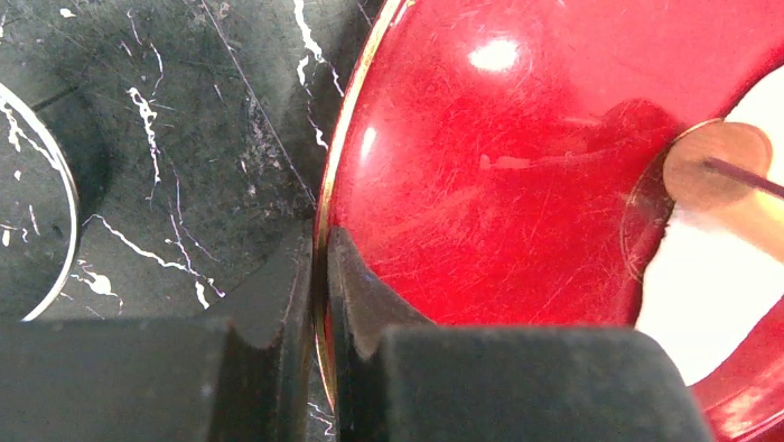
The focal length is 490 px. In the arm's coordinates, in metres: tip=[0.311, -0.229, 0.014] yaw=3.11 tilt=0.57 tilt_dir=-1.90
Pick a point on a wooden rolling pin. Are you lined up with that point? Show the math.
Wooden rolling pin: pixel (752, 212)
Spot straight below the gripper: (317, 233)
Offset right in the picture ~ 0.125 m
Offset up in the picture ~ 0.010 m
Picture right, in the arm's axes = (cos(yaw), sin(yaw)) = (cos(3.11), sin(3.11)) = (-1.000, 0.032)
Picture up, in the arm's axes = (-sin(yaw), cos(yaw)) = (-0.032, -1.000)
Move = offset right * picture right + offset up * picture up = 0.125 * (-1.000, 0.032) + 0.010 * (-0.032, -1.000) = (-0.125, -0.006) m
Target = tip + move = (0.311, -0.229) + (-0.125, -0.006) = (0.186, -0.235) m
Length of the move = sqrt((-0.125)**2 + (-0.006)**2) = 0.125 m
Lined up (within 0.02 m)? 0.125 >= 0.02, so no
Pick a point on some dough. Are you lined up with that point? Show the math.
Dough: pixel (716, 282)
Spot straight below the gripper: (317, 233)
Offset right in the picture ~ 0.157 m
Offset up in the picture ~ -0.034 m
Picture right, in the arm's axes = (cos(yaw), sin(yaw)) = (cos(3.11), sin(3.11)) = (-1.000, 0.032)
Picture up, in the arm's axes = (-sin(yaw), cos(yaw)) = (-0.032, -1.000)
Move = offset right * picture right + offset up * picture up = 0.157 * (-1.000, 0.032) + (-0.034) * (-0.032, -1.000) = (-0.156, 0.039) m
Target = tip + move = (0.311, -0.229) + (-0.156, 0.039) = (0.155, -0.190) m
Length of the move = sqrt((-0.156)**2 + 0.039**2) = 0.161 m
Lined up (within 0.02 m)? 0.161 >= 0.02, so no
